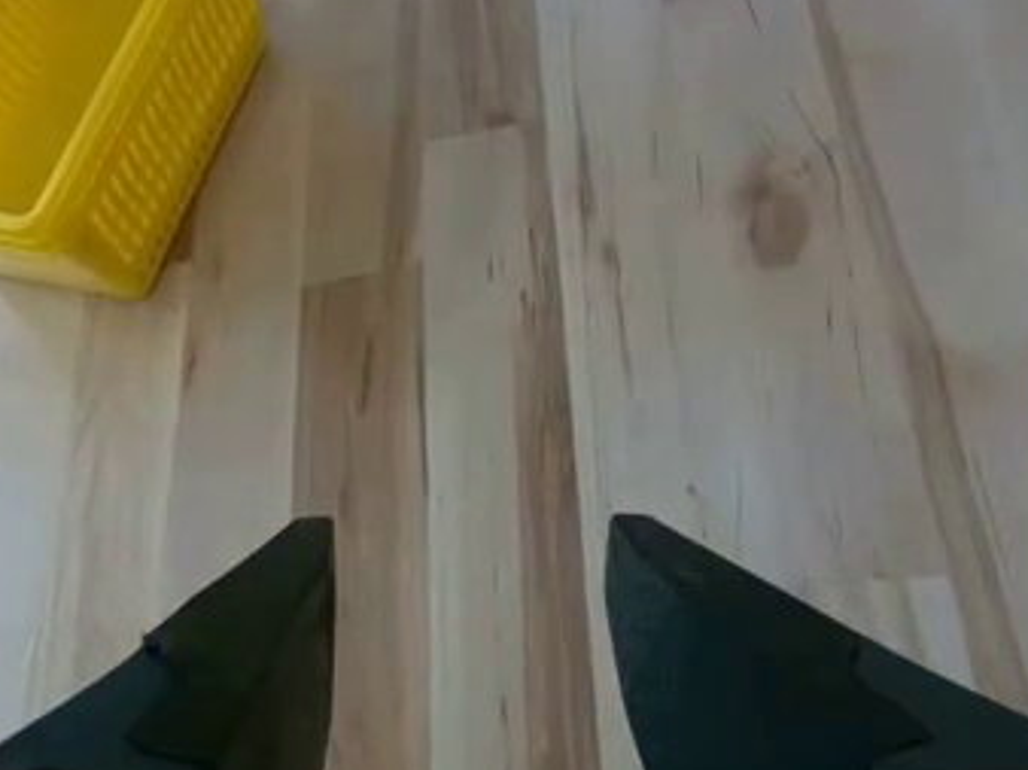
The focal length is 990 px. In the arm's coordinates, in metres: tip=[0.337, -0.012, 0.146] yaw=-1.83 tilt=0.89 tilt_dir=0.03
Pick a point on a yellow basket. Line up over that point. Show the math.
Yellow basket: pixel (38, 114)
Where the gripper would land: (650, 764)
Offset right in the picture ≈ -0.218 m
Offset up in the picture ≈ 0.264 m
Picture right, in the arm's axes = (cos(yaw), sin(yaw)) = (cos(-1.83), sin(-1.83)) = (-0.256, -0.967)
Picture up, in the arm's axes = (-sin(yaw), cos(yaw)) = (0.967, -0.256)
Move = offset right · picture right + offset up · picture up = -0.218 · (-0.256, -0.967) + 0.264 · (0.967, -0.256) = (0.311, 0.143) m
Goal = tip + move = (0.337, -0.012) + (0.311, 0.143) = (0.648, 0.131) m
Length of the move = √(0.311² + 0.143²) = 0.342 m
Lined up before moving (within 0.02 m)? 0.342 ≥ 0.02, so no
